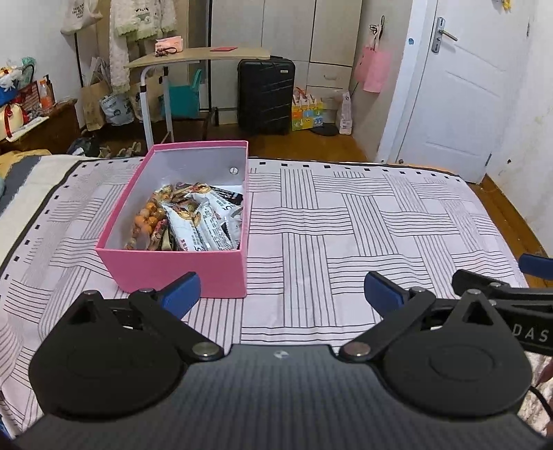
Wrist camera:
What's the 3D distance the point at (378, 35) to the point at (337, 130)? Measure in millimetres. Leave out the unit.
815
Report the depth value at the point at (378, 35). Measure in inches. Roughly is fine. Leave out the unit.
49
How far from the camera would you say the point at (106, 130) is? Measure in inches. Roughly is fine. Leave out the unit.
60
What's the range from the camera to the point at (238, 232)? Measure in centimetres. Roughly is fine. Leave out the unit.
36
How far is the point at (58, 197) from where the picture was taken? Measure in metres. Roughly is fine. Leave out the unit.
0.50
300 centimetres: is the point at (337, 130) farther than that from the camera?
nope
